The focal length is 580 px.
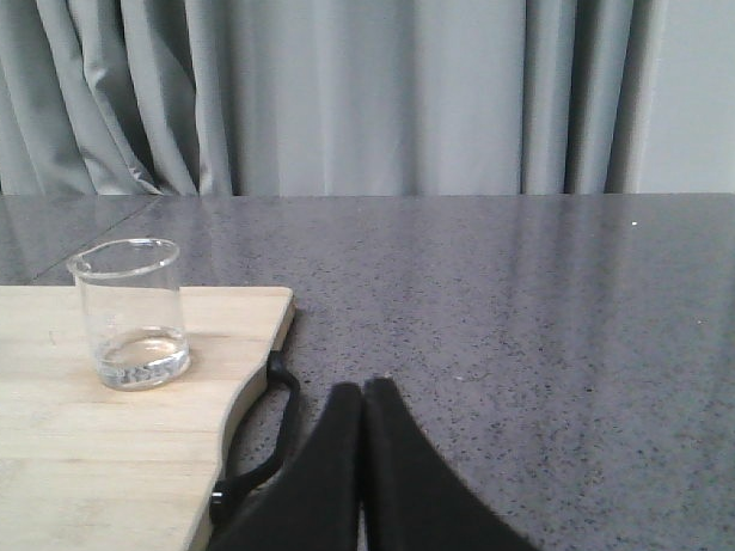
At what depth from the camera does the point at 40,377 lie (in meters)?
0.296

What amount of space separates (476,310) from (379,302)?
0.220 feet

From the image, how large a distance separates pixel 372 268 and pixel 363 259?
2.1cm

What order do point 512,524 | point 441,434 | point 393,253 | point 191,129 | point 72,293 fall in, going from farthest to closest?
point 191,129 → point 393,253 → point 72,293 → point 441,434 → point 512,524

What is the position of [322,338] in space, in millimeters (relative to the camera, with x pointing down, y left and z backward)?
(39, 28, -364)

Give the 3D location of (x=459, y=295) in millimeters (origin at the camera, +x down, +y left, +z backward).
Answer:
(15, -66, -422)

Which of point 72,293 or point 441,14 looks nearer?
point 72,293

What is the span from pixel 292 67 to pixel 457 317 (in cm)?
42.2

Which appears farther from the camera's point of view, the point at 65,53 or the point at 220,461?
the point at 65,53

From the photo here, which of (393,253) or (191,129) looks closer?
(393,253)

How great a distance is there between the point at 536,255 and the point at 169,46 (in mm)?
459

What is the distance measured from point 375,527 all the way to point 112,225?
0.590m

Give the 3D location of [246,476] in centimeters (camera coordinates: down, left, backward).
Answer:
(7.9, 4.7, -23.3)

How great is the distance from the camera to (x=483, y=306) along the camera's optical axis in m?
0.404

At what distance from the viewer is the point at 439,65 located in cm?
65.2

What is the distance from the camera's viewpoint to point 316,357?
0.342m

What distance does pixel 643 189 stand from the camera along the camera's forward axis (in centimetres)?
68.1

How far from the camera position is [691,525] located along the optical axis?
0.730ft

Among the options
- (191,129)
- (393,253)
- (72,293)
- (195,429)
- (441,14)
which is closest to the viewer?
(195,429)

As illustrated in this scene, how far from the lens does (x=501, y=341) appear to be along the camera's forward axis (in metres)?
0.358

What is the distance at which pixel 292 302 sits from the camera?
1.247 feet

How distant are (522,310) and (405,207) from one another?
0.275m

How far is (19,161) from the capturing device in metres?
0.707
